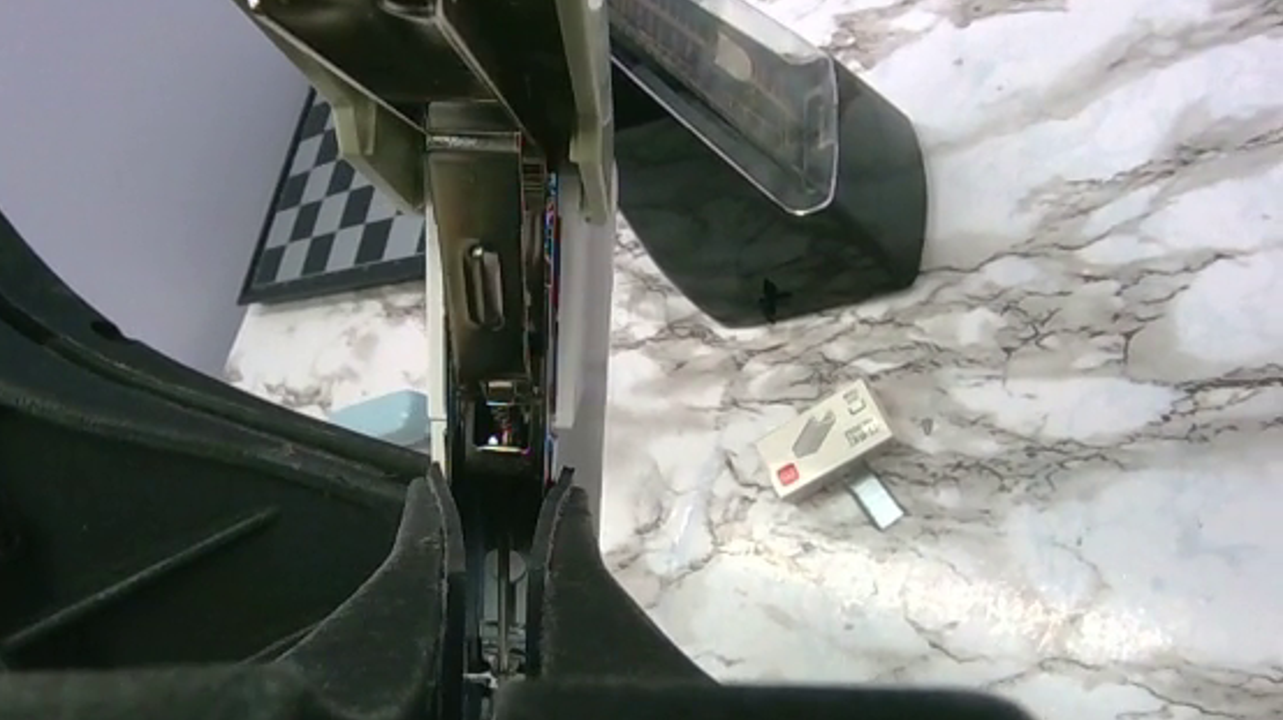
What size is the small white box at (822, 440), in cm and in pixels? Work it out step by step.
True span ≈ 5.3 cm
Edge pixels: (770, 474), (878, 406)
Apparent span = √((878 - 770)² + (474 - 406)²) = 128 px
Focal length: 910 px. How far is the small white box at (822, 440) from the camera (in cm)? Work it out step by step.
Depth = focal length × true span / apparent span = 910 × 5.3 / 128 = 37.7 cm
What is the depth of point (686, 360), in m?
0.47
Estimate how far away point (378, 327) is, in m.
0.66
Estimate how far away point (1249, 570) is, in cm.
28.7
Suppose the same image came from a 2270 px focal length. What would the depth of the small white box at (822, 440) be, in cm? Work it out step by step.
Depth = focal length × true span / apparent span = 2270 × 5.3 / 128 = 94.0 cm
